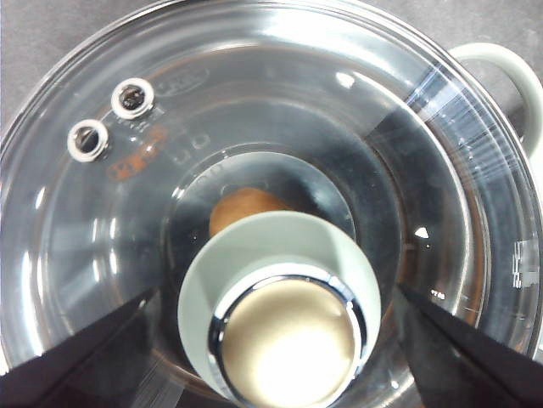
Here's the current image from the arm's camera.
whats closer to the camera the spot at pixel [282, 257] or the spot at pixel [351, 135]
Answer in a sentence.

That's the spot at pixel [282, 257].

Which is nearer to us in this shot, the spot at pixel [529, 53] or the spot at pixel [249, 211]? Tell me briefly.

The spot at pixel [249, 211], it seems.

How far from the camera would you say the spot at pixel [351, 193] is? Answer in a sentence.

I'd say 260 millimetres.

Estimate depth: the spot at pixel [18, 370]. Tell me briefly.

77 millimetres or so.

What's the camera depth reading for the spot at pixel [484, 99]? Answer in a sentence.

Its depth is about 161 millimetres.

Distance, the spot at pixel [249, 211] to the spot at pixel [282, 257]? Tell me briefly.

Around 115 millimetres.

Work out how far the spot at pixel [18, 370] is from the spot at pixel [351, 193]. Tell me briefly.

Close to 212 millimetres.

